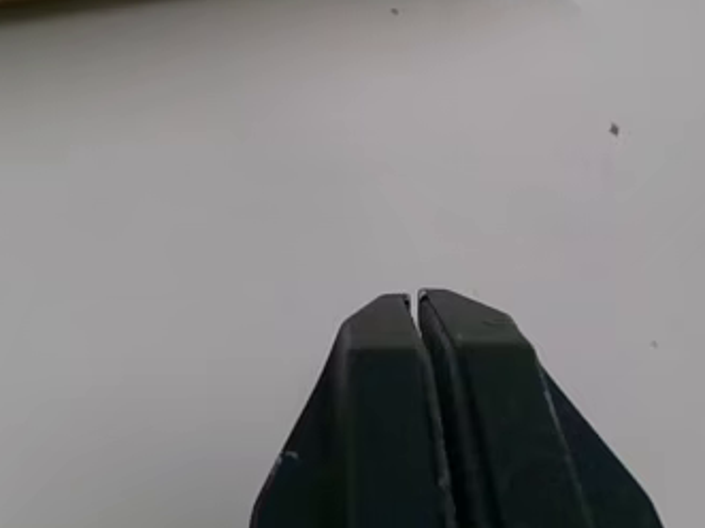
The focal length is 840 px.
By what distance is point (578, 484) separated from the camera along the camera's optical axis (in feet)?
0.21

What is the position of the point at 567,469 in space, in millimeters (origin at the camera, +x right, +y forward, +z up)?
(17, 66, -16)

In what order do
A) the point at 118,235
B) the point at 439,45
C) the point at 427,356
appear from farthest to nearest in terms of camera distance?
the point at 439,45, the point at 118,235, the point at 427,356

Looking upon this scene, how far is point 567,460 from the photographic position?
6.7cm

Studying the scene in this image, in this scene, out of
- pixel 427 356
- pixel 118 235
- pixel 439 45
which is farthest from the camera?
pixel 439 45

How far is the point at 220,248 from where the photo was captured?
0.12 metres

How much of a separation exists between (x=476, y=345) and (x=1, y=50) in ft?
0.30

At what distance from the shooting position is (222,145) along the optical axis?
5.09 inches

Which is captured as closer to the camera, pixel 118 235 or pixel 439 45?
pixel 118 235

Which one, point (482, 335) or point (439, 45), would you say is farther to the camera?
point (439, 45)

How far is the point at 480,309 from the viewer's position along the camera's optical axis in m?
0.08

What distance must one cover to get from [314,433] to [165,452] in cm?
2.9

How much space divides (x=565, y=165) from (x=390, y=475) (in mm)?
98

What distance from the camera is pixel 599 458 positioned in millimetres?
69

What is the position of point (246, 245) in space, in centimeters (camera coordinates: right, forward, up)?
(-1.5, 12.0, 0.3)

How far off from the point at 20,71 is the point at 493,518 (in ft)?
0.33

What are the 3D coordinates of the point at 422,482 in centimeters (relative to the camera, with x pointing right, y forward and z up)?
(0.5, 6.5, -1.7)

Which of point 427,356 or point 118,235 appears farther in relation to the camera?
point 118,235

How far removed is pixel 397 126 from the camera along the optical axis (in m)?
0.14

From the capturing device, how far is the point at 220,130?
13.1cm

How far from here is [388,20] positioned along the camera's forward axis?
0.515ft

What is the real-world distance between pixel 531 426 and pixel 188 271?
6.0 cm
